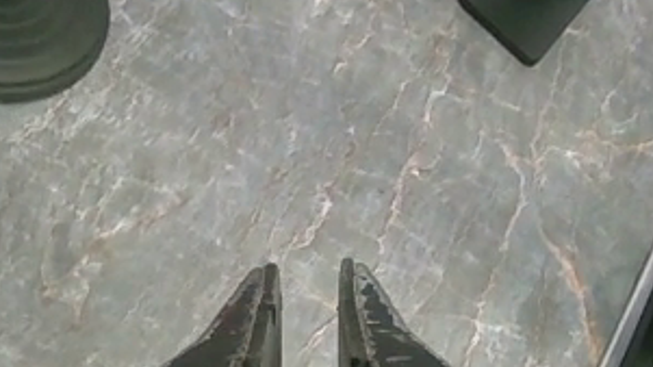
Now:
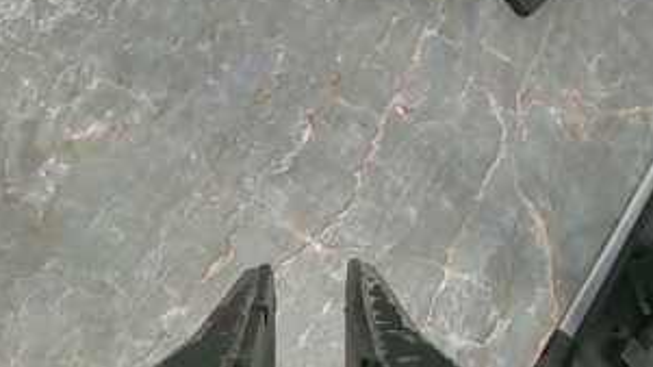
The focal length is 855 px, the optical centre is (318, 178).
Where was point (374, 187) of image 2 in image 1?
[397, 250]
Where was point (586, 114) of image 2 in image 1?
[604, 152]
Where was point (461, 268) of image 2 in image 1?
[492, 320]
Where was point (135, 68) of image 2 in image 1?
[156, 163]
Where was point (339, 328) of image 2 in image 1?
out of view
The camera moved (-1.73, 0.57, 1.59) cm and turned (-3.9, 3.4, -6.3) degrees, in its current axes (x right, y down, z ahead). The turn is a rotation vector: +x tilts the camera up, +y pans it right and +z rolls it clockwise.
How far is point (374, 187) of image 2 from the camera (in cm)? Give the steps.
Same point in image 1: (397, 250)
Lens distortion: small
With the camera's turn undone = (397, 250) rotated by (3.9, -3.4, 6.3) degrees = (341, 197)
Parallax in x = 341 - 374 = -33 px
Pixels from centre = 341 - 318 = 23 px
Depth = (focal length × move right - pixels from centre × move ahead) / parallax = (855 × (-1.73) - 23 × 1.59) / (-33) = (-1479.15 - 36.57) / (-33) = -1515.72 / (-33) = 45.9 cm
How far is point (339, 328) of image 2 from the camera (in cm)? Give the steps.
Same point in image 1: out of view, so can't triangulate
Depth by eye ≈ 41.9 cm
